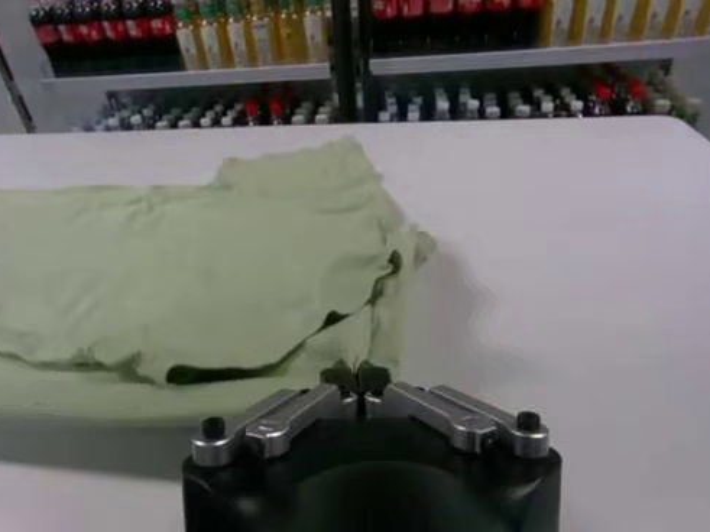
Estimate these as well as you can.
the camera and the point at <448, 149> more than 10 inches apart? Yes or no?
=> yes
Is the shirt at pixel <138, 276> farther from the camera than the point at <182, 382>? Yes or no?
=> yes
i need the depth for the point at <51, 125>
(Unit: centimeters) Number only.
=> 193.6
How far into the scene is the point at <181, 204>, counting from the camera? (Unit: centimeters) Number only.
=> 49.1
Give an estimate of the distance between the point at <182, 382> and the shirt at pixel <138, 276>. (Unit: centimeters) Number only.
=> 13.6
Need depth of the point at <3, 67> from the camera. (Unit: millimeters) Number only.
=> 1322
